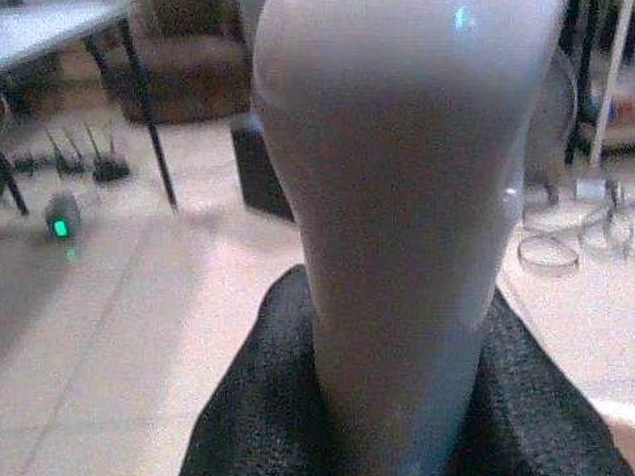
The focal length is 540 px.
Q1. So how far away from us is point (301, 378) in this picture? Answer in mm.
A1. 63 millimeters

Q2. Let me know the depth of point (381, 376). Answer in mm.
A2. 56 millimeters

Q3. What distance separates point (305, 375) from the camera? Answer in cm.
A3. 6.3 centimeters

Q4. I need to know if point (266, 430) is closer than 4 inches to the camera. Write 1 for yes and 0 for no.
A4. 1

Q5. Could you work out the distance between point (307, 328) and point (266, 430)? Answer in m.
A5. 0.014 meters

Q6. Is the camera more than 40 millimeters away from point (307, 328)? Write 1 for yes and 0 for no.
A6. 1

